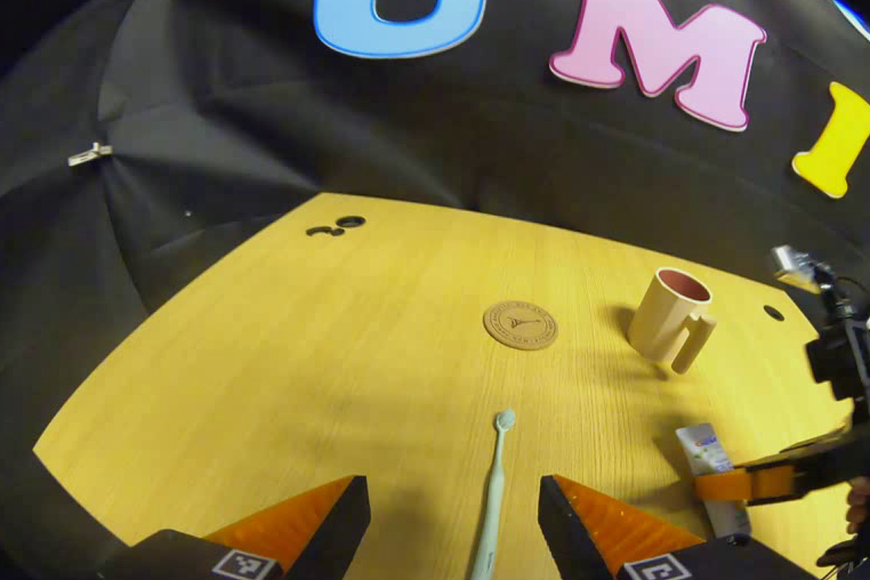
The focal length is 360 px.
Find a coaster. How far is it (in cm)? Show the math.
Pixel: (521, 324)
Edge pixels: (482, 317), (557, 332)
Size in pixels = √((557 − 482)² + (332 − 317)²) = 76 px
Physical size ≈ 9.3 cm
Depth = focal length × physical size / size in pixels = 360 × 9.3 / 76 = 44.1 cm
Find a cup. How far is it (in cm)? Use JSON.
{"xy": [673, 319], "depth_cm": 37.1}
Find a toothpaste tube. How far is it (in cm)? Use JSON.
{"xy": [711, 456], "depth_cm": 24.1}
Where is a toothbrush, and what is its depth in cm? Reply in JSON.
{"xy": [491, 501], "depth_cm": 24.2}
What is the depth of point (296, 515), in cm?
10.1
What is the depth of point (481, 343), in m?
0.400
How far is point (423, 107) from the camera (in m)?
0.525
